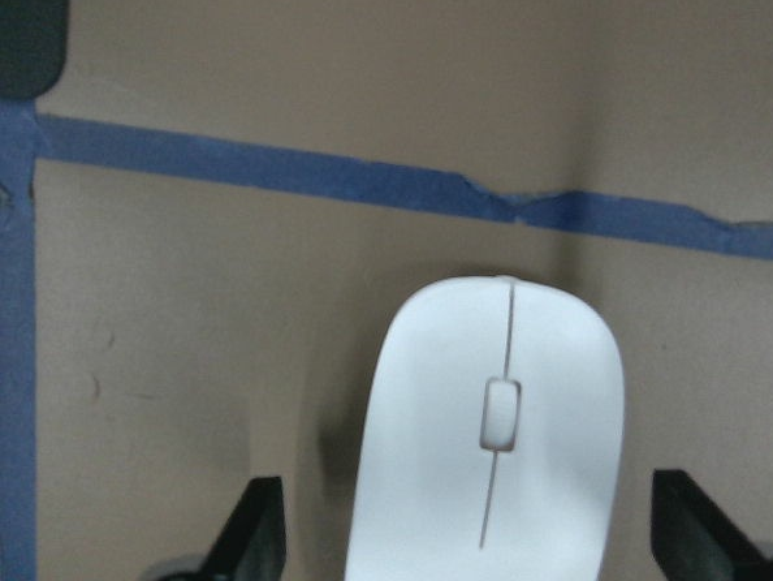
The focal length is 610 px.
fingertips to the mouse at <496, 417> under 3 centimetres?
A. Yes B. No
B. No
